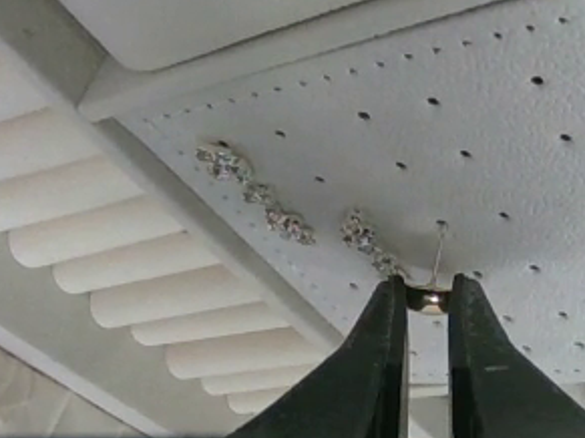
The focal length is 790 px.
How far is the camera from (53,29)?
5.13 inches

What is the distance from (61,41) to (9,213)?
6.2cm

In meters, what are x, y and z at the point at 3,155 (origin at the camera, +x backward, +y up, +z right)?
(-0.166, 0.013, -0.055)

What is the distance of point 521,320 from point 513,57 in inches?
2.81

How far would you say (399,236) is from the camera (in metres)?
0.146

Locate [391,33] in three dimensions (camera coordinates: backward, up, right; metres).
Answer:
(-0.106, 0.025, 0.013)

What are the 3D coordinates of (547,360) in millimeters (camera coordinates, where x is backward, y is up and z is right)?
(-167, -31, 55)

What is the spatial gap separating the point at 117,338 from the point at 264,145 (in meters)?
0.101

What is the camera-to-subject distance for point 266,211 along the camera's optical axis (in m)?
0.150

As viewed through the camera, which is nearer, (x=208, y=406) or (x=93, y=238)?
(x=93, y=238)

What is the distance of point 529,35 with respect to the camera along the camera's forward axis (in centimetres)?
9.9

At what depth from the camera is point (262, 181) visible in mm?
144

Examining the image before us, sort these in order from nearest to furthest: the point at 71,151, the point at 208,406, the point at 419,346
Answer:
the point at 419,346 < the point at 71,151 < the point at 208,406

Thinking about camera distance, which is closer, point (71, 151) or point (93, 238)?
point (71, 151)

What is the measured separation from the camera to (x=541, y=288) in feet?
0.478

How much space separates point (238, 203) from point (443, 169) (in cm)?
4.2

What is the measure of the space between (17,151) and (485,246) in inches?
3.62

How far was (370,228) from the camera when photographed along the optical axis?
14.6 cm

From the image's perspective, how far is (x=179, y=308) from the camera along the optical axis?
199 mm

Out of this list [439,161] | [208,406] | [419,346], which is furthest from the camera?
[208,406]

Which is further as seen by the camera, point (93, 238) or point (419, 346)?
point (93, 238)

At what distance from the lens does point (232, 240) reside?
0.528 ft
